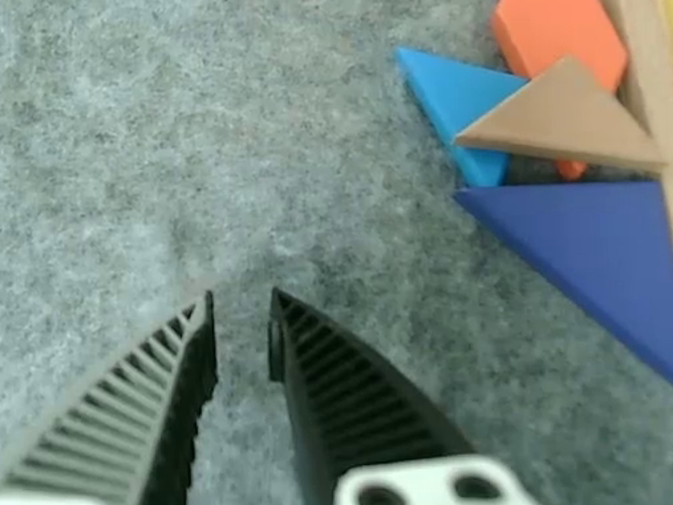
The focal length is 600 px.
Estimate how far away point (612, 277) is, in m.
0.14
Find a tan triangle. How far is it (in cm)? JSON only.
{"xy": [563, 121], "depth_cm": 14.4}
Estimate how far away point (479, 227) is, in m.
0.15
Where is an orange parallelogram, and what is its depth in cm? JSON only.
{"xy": [556, 7], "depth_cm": 16.0}
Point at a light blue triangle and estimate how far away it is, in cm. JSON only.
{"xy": [450, 95], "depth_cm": 15.2}
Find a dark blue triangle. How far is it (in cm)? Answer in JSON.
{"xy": [603, 246], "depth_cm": 14.1}
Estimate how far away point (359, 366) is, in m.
0.10
